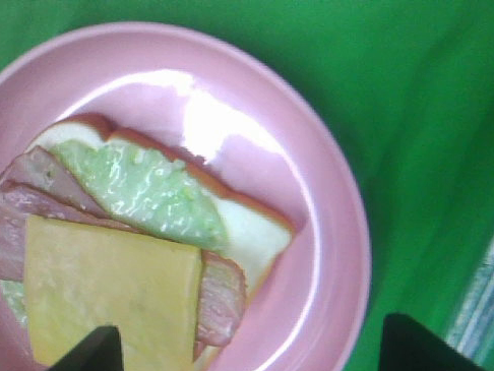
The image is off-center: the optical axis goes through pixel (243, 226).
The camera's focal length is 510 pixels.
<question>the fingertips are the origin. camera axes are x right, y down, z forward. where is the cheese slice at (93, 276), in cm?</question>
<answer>[-7.0, -0.8, 11.7]</answer>
